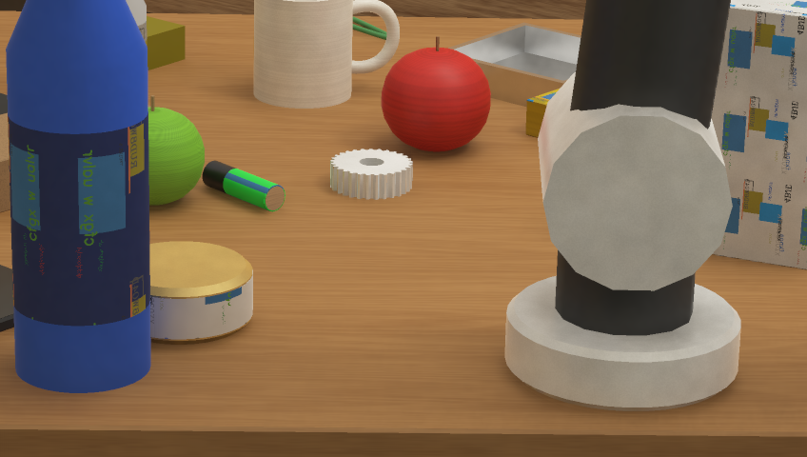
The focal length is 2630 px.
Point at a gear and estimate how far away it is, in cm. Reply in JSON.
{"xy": [371, 173], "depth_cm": 175.7}
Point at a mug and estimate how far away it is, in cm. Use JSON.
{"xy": [312, 49], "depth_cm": 193.1}
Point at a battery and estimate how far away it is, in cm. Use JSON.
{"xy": [244, 186], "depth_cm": 173.9}
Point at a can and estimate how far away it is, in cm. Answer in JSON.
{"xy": [198, 292], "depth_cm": 150.6}
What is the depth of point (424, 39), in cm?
212.7
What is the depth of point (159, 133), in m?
1.707
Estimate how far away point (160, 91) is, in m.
1.976
